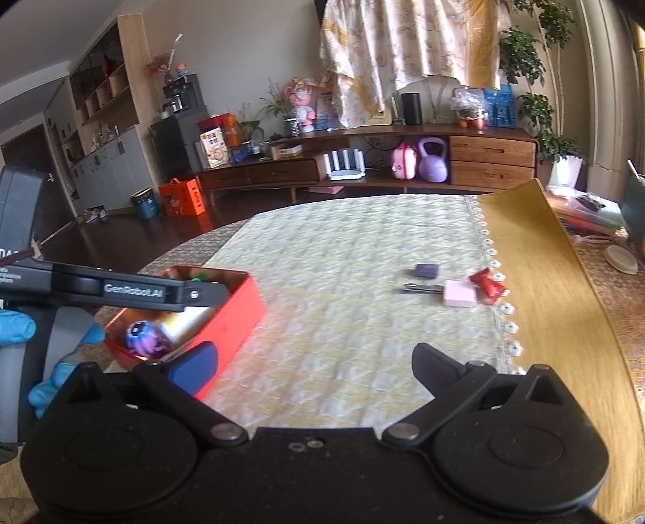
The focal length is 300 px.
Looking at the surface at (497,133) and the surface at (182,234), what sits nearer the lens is the surface at (497,133).
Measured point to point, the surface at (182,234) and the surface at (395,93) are 1.80 meters apart.
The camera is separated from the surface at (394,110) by 1.68 meters.
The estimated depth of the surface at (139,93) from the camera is 2.19 meters.
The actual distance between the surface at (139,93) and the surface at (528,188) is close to 3.22 meters.
